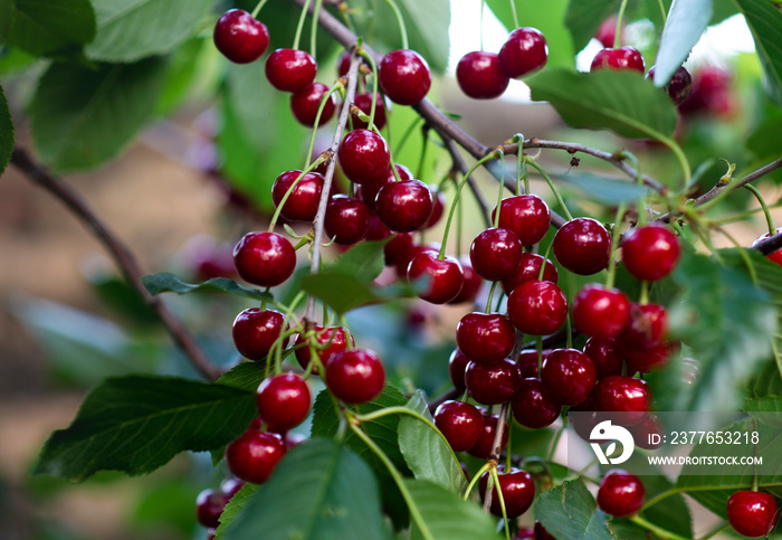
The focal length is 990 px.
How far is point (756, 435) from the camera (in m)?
0.357
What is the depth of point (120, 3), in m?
0.442
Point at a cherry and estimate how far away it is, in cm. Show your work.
Location: (264, 258)
Opposite edges: (234, 253), (295, 265)
Span in pixels = √((295 − 234)² + (265 − 253)²) = 62 px
Actual span ≈ 2.0 cm
Depth = focal length × actual span / span in pixels = 990 × 2.0 / 62 = 31.9 cm
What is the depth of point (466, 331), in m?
0.341
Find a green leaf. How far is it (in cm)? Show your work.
Location: (144, 426)
Opposite edges: (41, 451), (254, 397)
Span in pixels = √((254 − 41)² + (451 − 397)²) = 220 px
Actual span ≈ 6.7 cm
Depth = focal length × actual span / span in pixels = 990 × 6.7 / 220 = 30.1 cm
